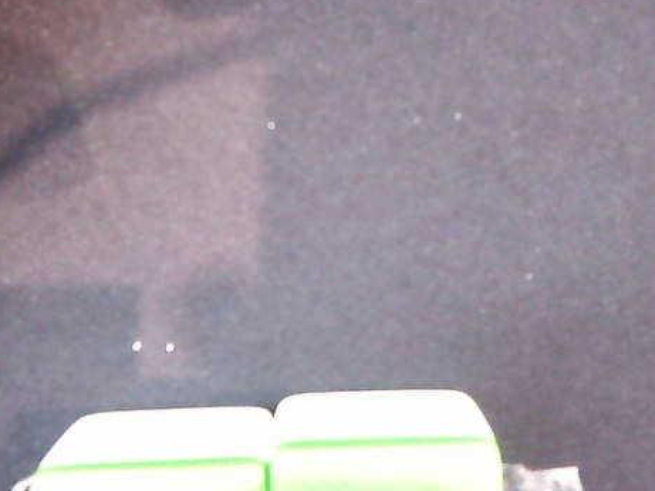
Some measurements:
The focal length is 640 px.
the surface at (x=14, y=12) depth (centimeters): 9.7
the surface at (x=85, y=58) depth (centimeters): 9.9
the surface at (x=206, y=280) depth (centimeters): 10.6
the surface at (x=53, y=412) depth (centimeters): 10.9
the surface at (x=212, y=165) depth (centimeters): 10.2
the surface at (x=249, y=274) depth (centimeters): 10.6
